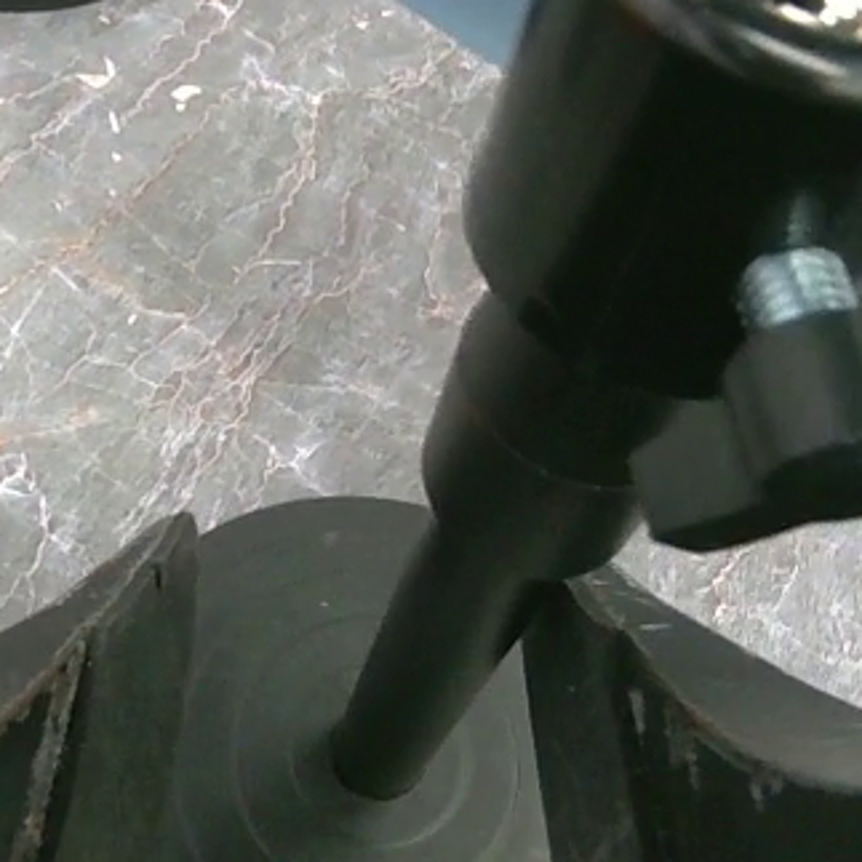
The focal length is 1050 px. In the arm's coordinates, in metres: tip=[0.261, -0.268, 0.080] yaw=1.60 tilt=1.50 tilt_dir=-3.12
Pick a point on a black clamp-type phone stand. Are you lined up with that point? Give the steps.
Black clamp-type phone stand: at (262, 793)
Where the gripper would land if lowered straight down: (358, 540)
Gap right in the image ≈ -0.010 m
Gap up in the image ≈ -0.023 m
Image right, in the arm's axes = (cos(yaw), sin(yaw)) = (cos(1.60), sin(1.60)) = (-0.029, 1.000)
Image up, in the arm's axes = (-sin(yaw), cos(yaw)) = (-1.000, -0.029)
Move = gap right * image right + gap up * image up = -0.010 * (-0.029, 1.000) + (-0.023) * (-1.000, -0.029) = (0.023, -0.009) m
Target = tip + move = (0.261, -0.268) + (0.023, -0.009) = (0.284, -0.277) m
Distance to move = sqrt(0.023^2 + (-0.009)^2) = 0.025 m
Lined up (within 0.02 m)? 0.025 >= 0.02, so no
